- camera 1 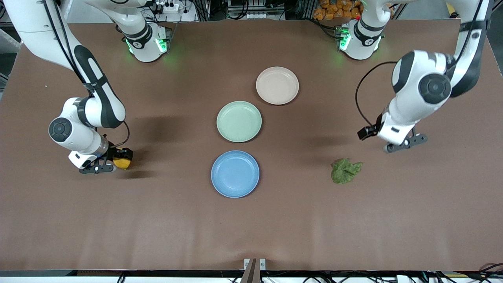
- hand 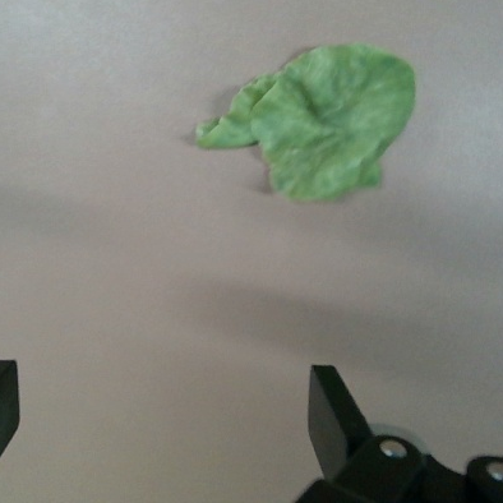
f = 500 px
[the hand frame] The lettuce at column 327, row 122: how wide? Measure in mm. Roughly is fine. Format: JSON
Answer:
{"answer_mm": 101}
